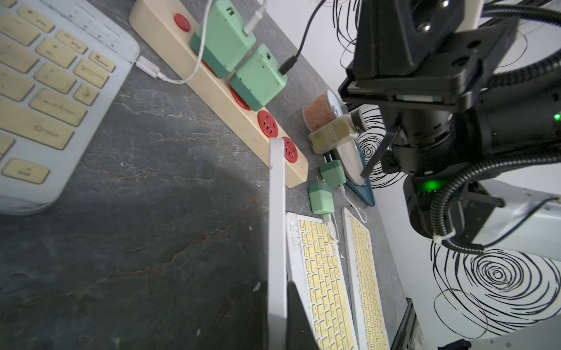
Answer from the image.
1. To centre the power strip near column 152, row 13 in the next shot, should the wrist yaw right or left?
Left.
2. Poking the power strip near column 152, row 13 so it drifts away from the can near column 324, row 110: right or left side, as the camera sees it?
Right.
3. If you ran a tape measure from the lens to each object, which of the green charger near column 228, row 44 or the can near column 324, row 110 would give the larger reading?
The can.
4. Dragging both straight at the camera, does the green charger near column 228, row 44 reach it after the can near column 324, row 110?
No.
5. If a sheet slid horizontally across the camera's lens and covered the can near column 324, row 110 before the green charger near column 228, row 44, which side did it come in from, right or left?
Right.
